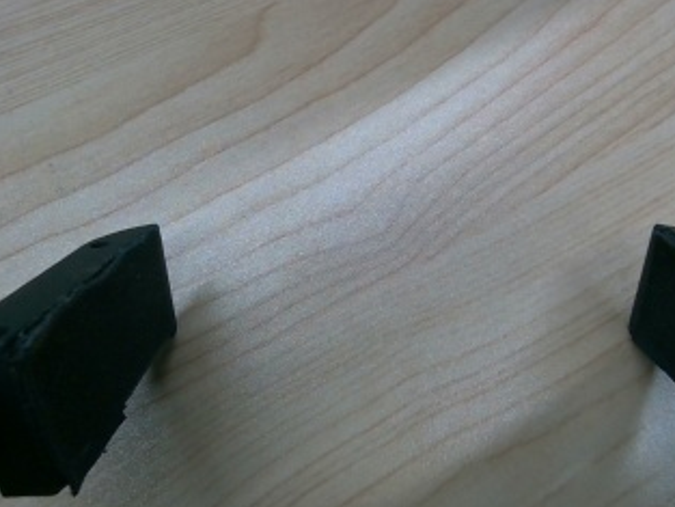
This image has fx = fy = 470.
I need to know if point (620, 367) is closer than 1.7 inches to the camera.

nope

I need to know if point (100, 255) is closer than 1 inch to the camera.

nope

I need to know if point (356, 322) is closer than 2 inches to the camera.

nope

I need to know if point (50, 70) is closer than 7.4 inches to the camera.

yep

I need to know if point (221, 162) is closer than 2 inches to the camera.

nope

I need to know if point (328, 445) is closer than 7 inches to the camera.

yep

